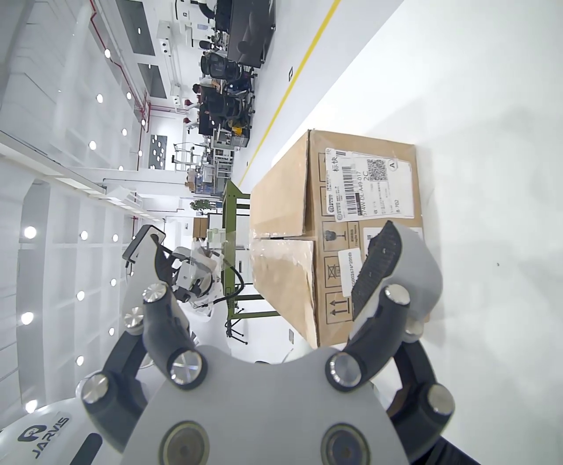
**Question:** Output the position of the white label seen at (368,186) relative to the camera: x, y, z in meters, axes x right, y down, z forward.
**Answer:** [0.113, -0.045, 0.244]

